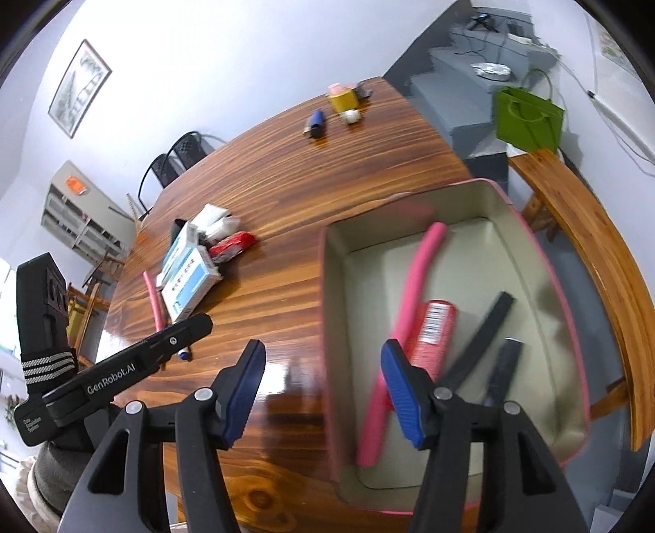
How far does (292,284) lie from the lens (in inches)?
11.86

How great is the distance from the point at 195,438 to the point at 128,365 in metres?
0.077

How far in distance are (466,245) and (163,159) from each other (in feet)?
8.848

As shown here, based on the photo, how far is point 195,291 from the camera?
0.325 metres

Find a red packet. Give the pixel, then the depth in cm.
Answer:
[434, 331], 17.1 cm

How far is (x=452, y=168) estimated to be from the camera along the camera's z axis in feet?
0.936

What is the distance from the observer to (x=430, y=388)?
83mm

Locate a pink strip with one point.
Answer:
(409, 311)

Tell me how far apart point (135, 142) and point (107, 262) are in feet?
5.873

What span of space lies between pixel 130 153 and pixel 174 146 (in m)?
0.684

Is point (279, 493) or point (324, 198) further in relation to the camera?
point (324, 198)

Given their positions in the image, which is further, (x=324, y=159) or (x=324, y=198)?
(x=324, y=159)

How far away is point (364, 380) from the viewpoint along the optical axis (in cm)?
20.7

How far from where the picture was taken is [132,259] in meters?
0.663

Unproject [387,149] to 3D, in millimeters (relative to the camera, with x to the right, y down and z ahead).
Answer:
(104, -212, 359)

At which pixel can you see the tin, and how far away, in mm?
(328, 311), 202 mm

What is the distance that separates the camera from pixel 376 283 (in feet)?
0.818

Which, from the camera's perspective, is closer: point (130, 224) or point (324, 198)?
point (324, 198)

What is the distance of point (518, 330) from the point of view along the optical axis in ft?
0.544

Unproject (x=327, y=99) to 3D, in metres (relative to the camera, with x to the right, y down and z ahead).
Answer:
(0.013, -0.522, 0.594)
